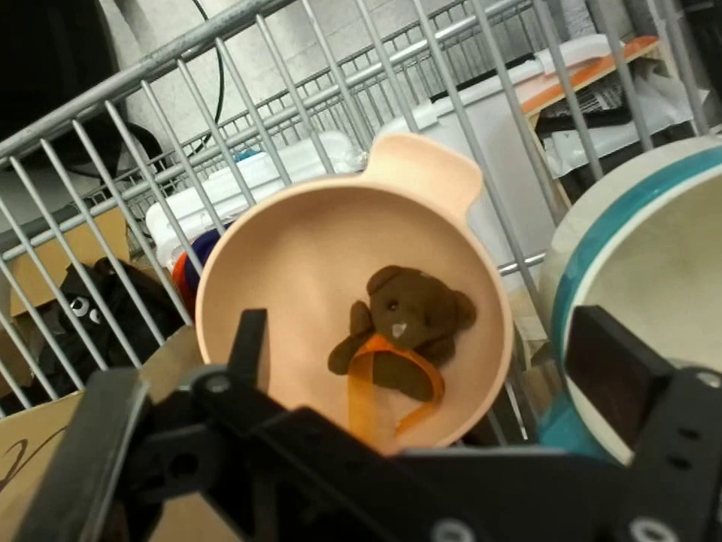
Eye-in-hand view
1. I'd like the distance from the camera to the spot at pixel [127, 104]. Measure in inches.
around 37.7 in
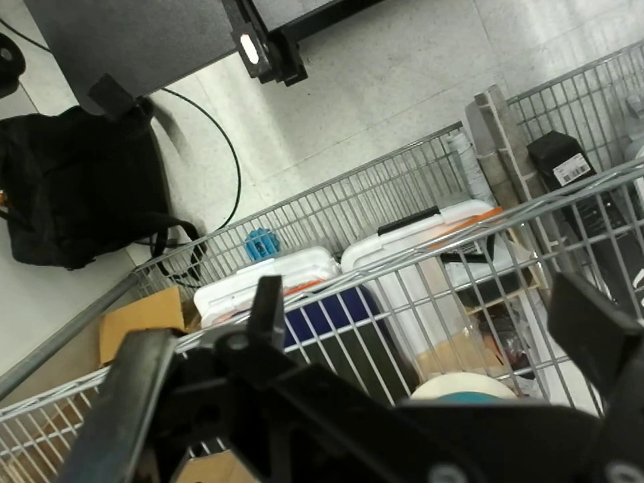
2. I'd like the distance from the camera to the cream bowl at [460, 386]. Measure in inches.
around 17.7 in
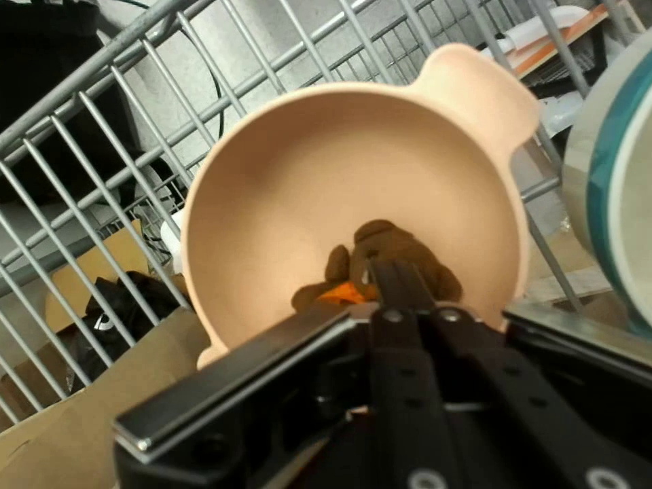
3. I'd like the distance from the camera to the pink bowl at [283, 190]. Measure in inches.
around 7.8 in
